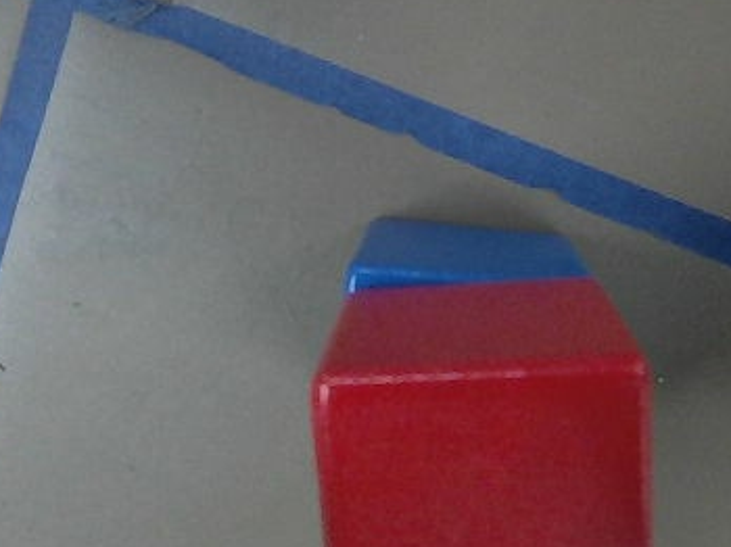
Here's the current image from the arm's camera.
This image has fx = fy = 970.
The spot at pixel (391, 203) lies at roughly 23.1 cm from the camera.
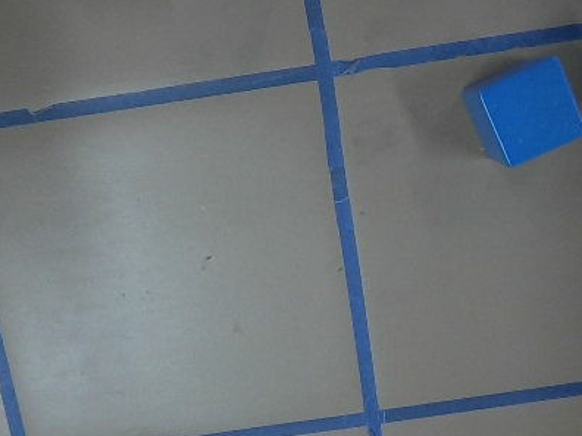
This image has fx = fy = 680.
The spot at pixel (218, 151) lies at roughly 44.6 cm from the camera.
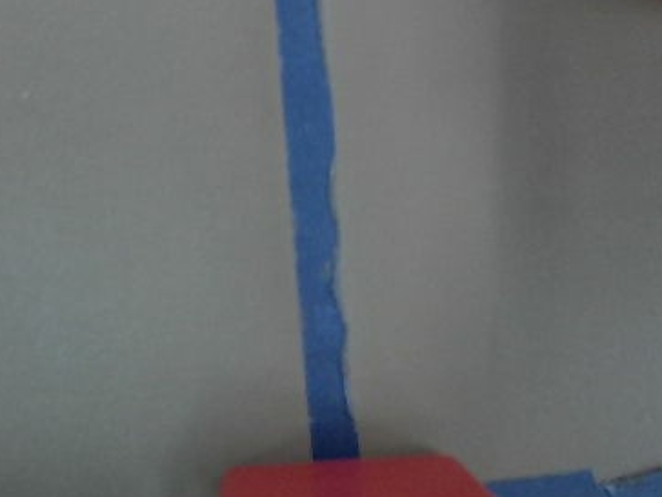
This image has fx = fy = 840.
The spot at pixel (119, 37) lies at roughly 16.9 cm from the camera.
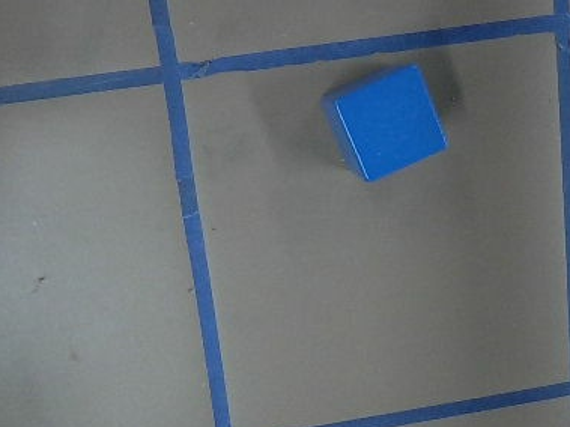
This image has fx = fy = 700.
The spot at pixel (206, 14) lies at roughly 40.0 cm from the camera.
